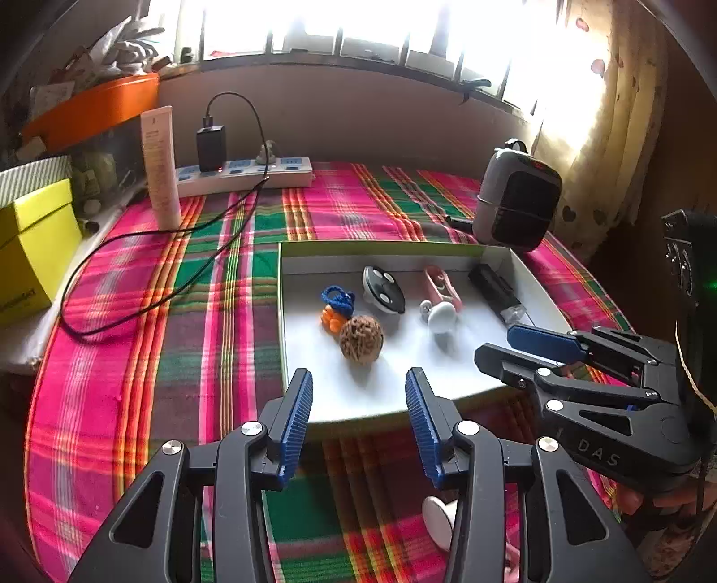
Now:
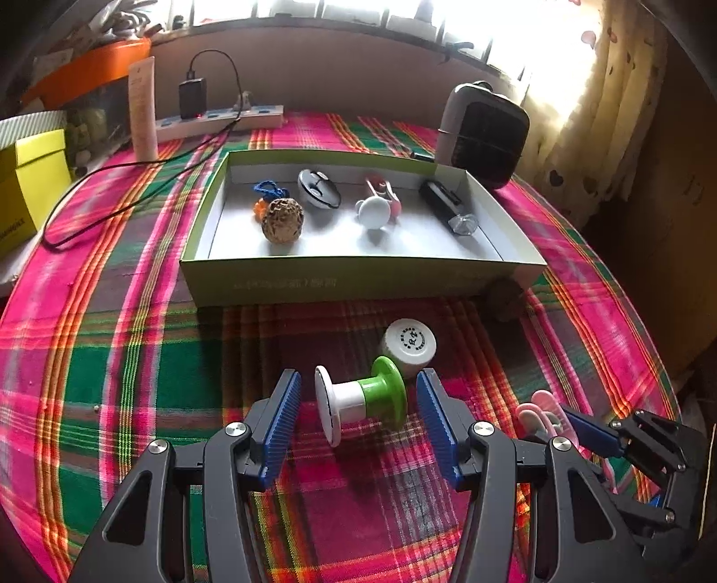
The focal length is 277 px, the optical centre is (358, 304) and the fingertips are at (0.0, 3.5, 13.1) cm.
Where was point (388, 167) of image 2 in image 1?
[441, 253]
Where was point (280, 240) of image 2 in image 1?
[363, 364]
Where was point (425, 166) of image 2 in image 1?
[474, 248]
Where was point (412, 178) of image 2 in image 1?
[462, 261]
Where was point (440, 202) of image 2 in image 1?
[493, 291]
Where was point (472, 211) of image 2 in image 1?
[517, 293]
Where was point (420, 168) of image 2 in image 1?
[469, 251]
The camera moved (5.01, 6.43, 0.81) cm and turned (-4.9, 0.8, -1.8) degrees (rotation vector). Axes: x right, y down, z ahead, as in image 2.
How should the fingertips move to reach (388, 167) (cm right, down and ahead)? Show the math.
In image 1: (441, 253)
Lens distortion: too large to triangulate
Depth ≈ 24.3 cm
Right of the camera ≈ 2.9 cm
Down from the camera ≈ -13.2 cm
From the fingertips = (right, down, depth) − fingertips = (2.9, -13.2, 24.3) − (0.0, 3.5, 13.1) = (2.9, -16.7, 11.2) cm
Between the fingers? no
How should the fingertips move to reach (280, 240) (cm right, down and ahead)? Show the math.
In image 1: (363, 364)
Lens distortion: small
With the camera's turn undone = (363, 364) rotated by (4.9, -0.8, 1.8) degrees = (358, 340)
Shift in y = 340 − 240 = 100 px
Pixels from centre = 340 − 304 = 36 px
Depth = (focal length × move down − pixels from centre × move ahead) ÷ shift = (277 × 6.43 − 36 × 0.81) ÷ 100 = (1781.11 − 29.16) ÷ 100 = 1751.95 ÷ 100 = 17.5 cm
Right of the camera ≈ -5.2 cm
Down from the camera ≈ -4.2 cm
From the fingertips = (right, down, depth) − fingertips = (-5.2, -4.2, 17.5) − (0.0, 3.5, 13.1) = (-5.2, -7.7, 4.4) cm
Between the fingers? no
